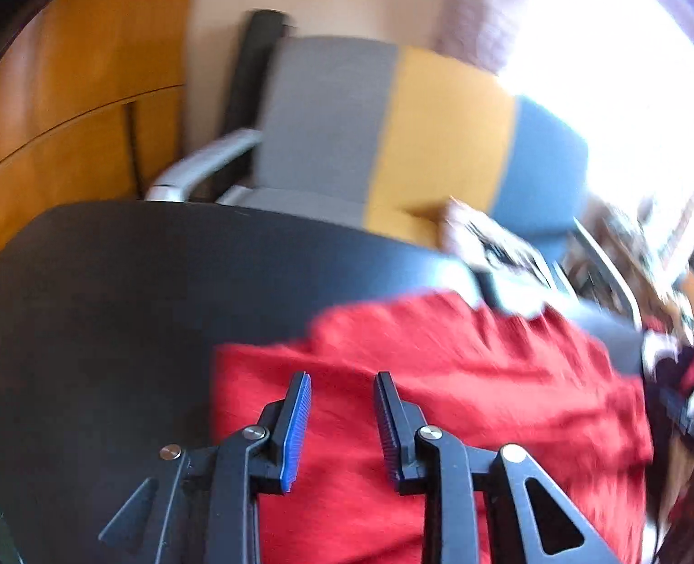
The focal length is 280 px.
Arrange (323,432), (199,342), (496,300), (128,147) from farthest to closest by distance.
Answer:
(128,147), (496,300), (199,342), (323,432)

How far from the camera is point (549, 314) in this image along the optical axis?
27.8 cm

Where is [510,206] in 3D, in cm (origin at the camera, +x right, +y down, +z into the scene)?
(53.7, -25.7, 79.1)

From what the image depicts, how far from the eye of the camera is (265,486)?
0.195 feet

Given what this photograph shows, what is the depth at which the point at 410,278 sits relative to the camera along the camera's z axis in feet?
0.989

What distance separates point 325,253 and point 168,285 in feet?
0.555

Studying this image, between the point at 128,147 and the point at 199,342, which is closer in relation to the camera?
the point at 199,342

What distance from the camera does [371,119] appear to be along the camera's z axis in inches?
28.03

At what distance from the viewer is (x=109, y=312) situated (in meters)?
0.196

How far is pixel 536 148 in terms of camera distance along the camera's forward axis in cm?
68.0

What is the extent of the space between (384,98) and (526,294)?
0.660 metres

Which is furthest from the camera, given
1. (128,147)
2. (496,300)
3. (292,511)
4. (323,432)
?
(128,147)

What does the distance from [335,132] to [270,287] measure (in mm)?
656

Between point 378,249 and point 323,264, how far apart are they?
0.074 m

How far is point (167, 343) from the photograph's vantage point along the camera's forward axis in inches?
7.48

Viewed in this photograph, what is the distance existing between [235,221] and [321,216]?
0.424 metres

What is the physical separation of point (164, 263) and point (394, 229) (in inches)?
23.73

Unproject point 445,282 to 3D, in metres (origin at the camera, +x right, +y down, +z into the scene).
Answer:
(0.114, -0.001, 0.310)

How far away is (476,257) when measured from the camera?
622 millimetres

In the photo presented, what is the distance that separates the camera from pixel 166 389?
162 mm

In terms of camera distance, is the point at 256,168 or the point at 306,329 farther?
the point at 256,168

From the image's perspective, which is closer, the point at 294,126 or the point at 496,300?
the point at 496,300

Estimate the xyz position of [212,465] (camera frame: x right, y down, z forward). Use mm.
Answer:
(-39, 52, 61)
